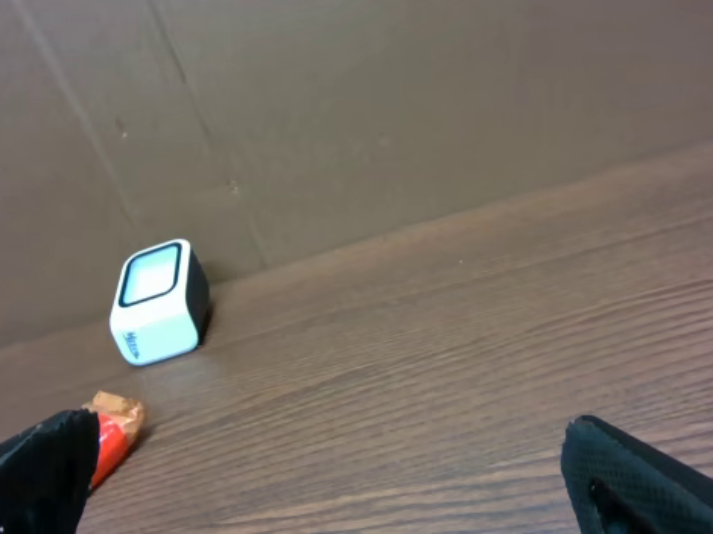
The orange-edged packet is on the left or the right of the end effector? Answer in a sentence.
Aligning the TCP with the orange-edged packet requires a shift to the left.

